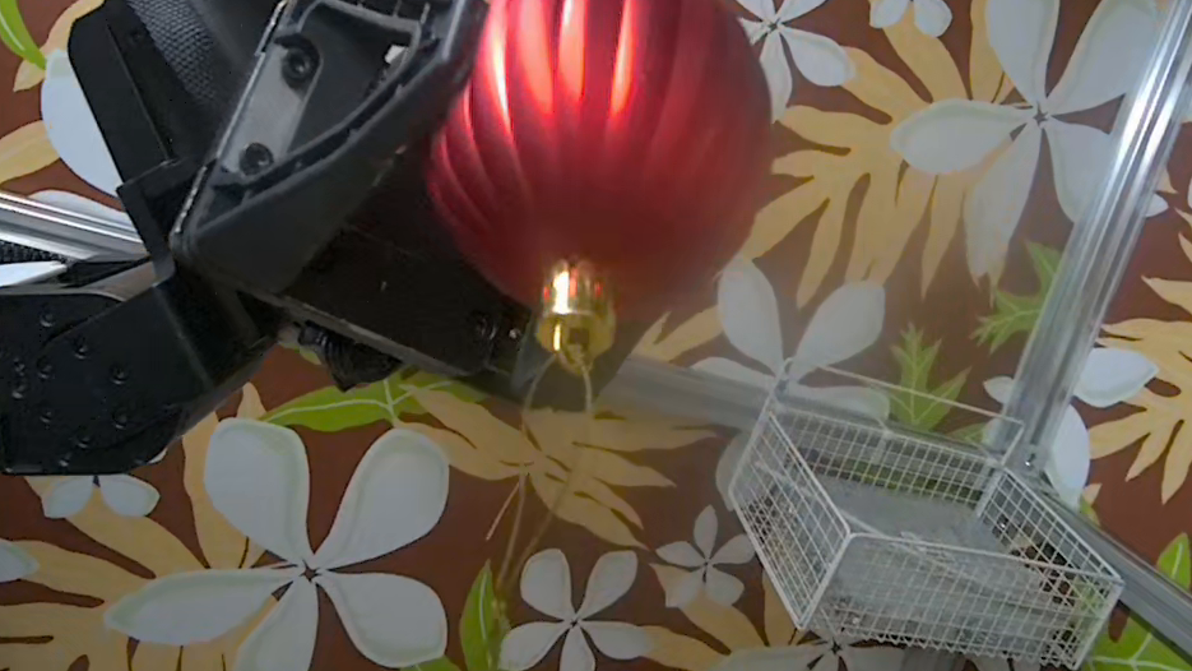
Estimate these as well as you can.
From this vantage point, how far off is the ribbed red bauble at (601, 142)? approximately 11.9 cm
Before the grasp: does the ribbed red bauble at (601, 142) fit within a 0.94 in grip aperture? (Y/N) N
